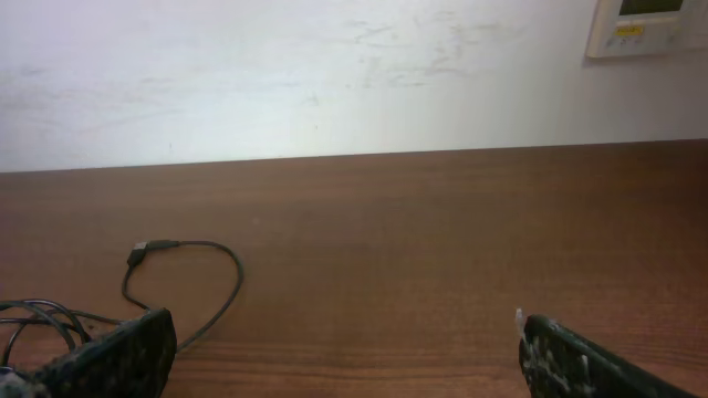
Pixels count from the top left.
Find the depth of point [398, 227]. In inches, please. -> 16.8
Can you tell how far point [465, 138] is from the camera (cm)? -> 60.7
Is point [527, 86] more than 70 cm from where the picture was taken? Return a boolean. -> False
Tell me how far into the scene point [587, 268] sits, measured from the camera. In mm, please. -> 347
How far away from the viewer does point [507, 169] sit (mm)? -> 539
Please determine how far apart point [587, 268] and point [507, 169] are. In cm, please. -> 22.1
